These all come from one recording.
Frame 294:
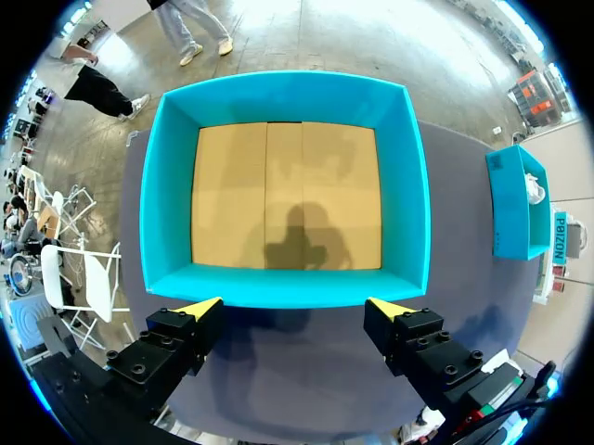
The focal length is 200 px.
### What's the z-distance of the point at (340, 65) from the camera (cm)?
It's about 110.1 centimetres away.

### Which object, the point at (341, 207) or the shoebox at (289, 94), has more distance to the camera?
It would be the point at (341, 207).

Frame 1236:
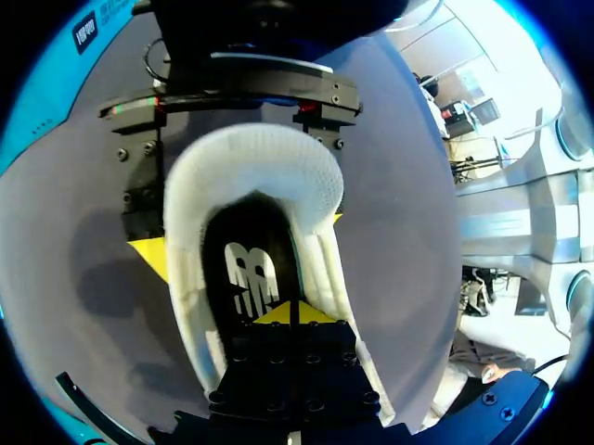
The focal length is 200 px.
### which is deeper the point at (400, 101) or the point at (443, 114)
The point at (443, 114), it's more distant.

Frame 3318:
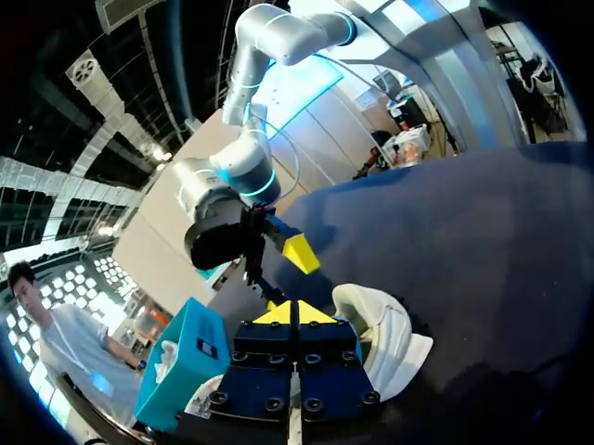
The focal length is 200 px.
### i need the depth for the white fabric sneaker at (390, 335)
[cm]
The camera is 13.0 centimetres from the white fabric sneaker at (390, 335).

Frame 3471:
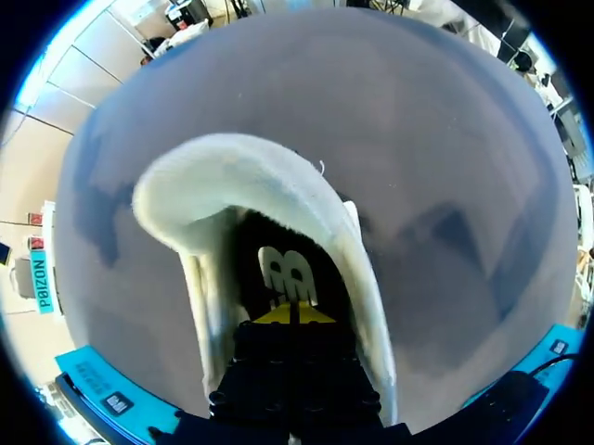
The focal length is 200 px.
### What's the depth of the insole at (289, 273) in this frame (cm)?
Depth: 11.2 centimetres.

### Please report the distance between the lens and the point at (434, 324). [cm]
12.6 centimetres.

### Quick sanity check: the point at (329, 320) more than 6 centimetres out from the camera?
yes

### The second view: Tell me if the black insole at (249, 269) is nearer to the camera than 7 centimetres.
no

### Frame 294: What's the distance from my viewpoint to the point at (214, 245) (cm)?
Looks like 33.6 centimetres.

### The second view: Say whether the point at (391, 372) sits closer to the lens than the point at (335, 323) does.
no

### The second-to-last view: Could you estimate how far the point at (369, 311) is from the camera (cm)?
Around 13.1 centimetres.

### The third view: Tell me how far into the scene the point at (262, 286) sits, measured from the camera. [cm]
27.3 centimetres, roughly.

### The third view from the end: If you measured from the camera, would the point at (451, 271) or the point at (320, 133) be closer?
Going with the point at (320, 133).

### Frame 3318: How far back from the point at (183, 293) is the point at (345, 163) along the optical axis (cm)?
38.8 centimetres more distance.

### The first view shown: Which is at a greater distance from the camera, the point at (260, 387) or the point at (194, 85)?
The point at (260, 387), it's more distant.

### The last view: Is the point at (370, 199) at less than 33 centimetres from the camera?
yes

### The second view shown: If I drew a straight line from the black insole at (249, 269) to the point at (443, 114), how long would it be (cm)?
approx 258.8 centimetres

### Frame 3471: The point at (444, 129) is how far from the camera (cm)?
Estimated at 13.6 centimetres.

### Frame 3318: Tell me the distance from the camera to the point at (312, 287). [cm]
Around 39.1 centimetres.

